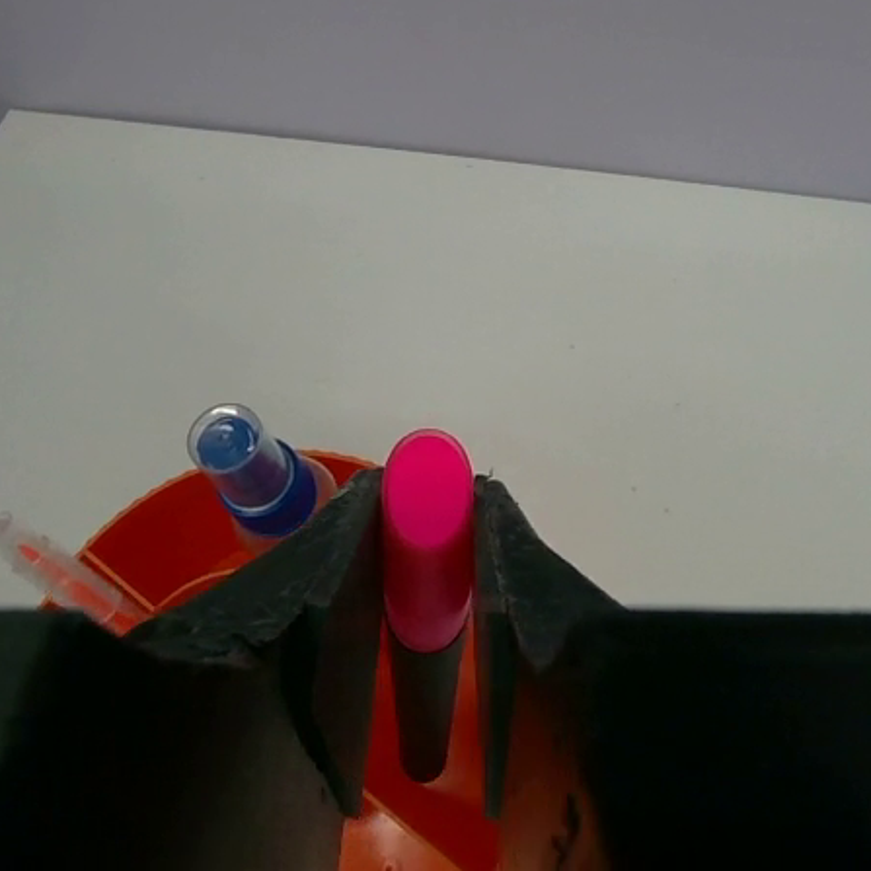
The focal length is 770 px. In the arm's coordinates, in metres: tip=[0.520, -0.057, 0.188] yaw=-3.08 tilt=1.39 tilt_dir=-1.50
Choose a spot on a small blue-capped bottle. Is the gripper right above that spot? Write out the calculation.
Small blue-capped bottle: pixel (269, 486)
Spot straight below the gripper: (426, 495)
Gap right in the image: about -0.041 m
Gap up in the image: about 0.016 m
Image right, in the arm's axes = (cos(yaw), sin(yaw)) = (cos(-3.08), sin(-3.08)) = (-0.998, -0.062)
Image up, in the arm's axes = (-sin(yaw), cos(yaw)) = (0.062, -0.998)
Move = gap right * image right + gap up * image up = -0.041 * (-0.998, -0.062) + 0.016 * (0.062, -0.998) = (0.042, -0.013) m
Target = tip + move = (0.520, -0.057) + (0.042, -0.013) = (0.562, -0.070) m
Length of the move = sqrt(0.042^2 + (-0.013)^2) = 0.044 m
Lined up (within 0.02 m)? 0.044 >= 0.02, so no
